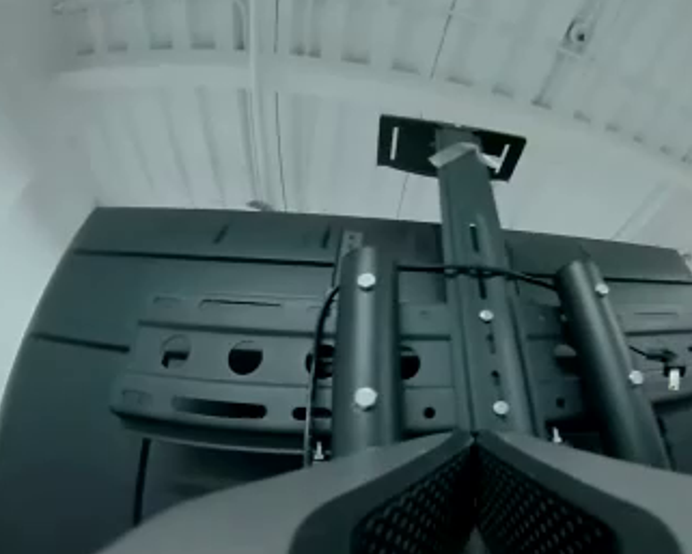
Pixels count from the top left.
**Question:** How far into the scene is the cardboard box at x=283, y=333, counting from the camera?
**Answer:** I'd need a view that shows the cardboard box, and this one doesn't.

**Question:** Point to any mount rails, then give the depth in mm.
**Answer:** x=464, y=305, 293 mm

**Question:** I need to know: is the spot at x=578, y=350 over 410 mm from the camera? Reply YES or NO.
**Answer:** NO

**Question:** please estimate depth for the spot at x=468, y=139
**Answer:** 456 mm

